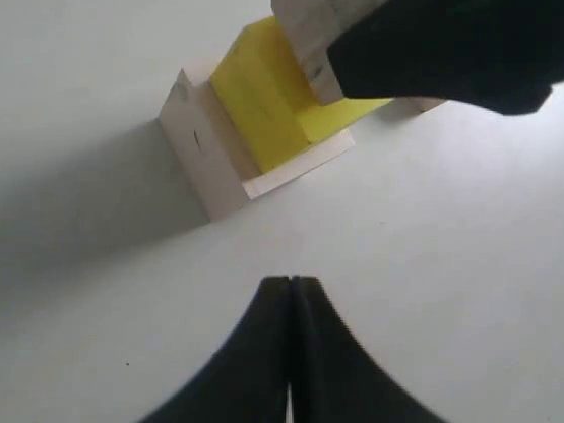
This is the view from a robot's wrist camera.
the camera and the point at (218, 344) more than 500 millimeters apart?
Nope
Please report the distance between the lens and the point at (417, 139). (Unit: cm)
42.4
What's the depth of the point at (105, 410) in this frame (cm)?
29.6
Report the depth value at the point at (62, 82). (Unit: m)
0.317
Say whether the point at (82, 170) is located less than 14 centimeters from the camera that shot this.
Nope
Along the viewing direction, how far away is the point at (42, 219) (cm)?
29.9
